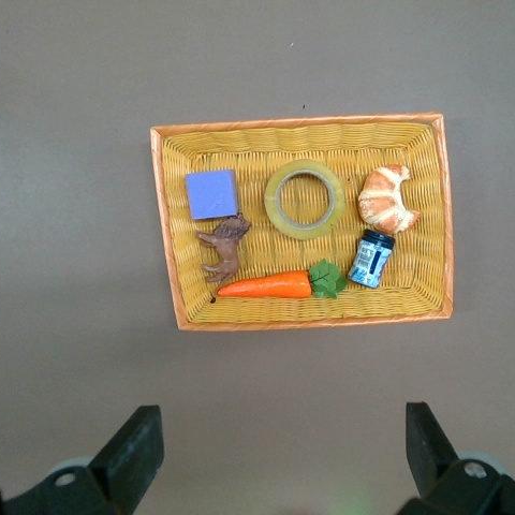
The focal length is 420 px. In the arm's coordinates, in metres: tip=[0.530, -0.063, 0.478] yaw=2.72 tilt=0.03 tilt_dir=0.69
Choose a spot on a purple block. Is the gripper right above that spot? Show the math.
Purple block: at (210, 190)
Where the gripper would land: (305, 255)
Offset right in the image ≈ -0.123 m
Offset up in the image ≈ 0.098 m
Image right, in the arm's axes = (cos(yaw), sin(yaw)) = (cos(2.72), sin(2.72)) = (-0.912, 0.409)
Image up, in the arm's axes = (-sin(yaw), cos(yaw)) = (-0.409, -0.912)
Move = offset right * image right + offset up * image up = -0.123 * (-0.912, 0.409) + 0.098 * (-0.409, -0.912) = (0.072, -0.140) m
New position = tip + move = (0.530, -0.063) + (0.072, -0.140) = (0.602, -0.203) m
Distance to move = sqrt(0.072^2 + (-0.140)^2) = 0.157 m
Lined up (within 0.02 m)? 0.157 >= 0.02, so no
